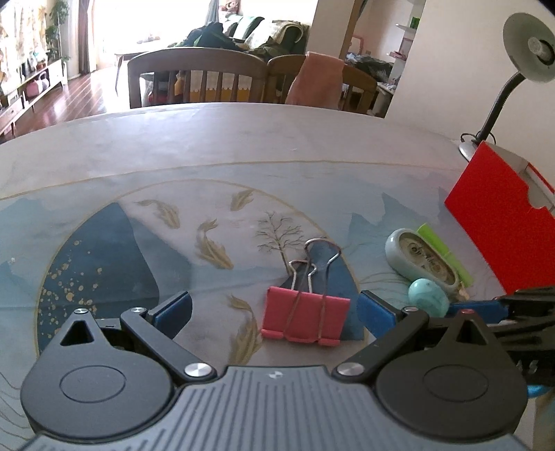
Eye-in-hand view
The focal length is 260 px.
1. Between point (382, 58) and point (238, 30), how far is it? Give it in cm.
261.9 cm
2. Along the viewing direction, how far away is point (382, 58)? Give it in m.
3.422 m
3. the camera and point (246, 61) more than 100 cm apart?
No
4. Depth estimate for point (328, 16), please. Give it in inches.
53.6 in
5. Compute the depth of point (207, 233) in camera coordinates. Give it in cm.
19.8 cm
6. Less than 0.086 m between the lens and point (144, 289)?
No
